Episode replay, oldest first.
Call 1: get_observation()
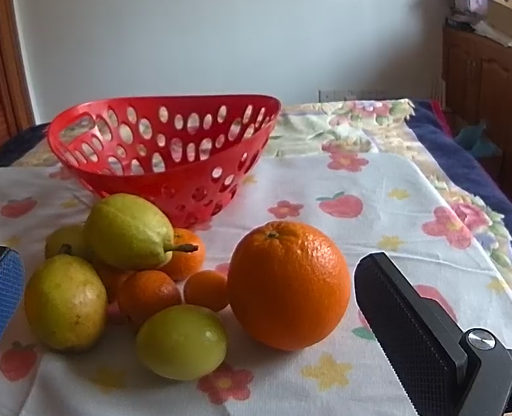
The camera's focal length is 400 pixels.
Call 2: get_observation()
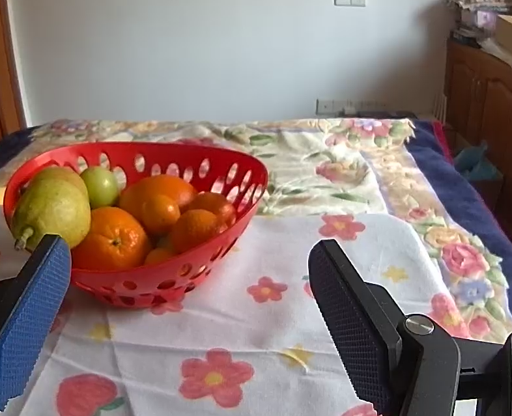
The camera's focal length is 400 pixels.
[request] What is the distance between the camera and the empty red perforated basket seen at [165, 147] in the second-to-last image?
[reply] 0.50 metres
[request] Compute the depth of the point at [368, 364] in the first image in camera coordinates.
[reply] 0.25 metres
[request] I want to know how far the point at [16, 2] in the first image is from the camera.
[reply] 1.86 metres
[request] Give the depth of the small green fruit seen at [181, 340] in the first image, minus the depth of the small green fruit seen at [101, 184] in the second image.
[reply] -0.16 metres
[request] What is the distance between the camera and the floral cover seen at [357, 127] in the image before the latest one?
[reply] 1.32 metres
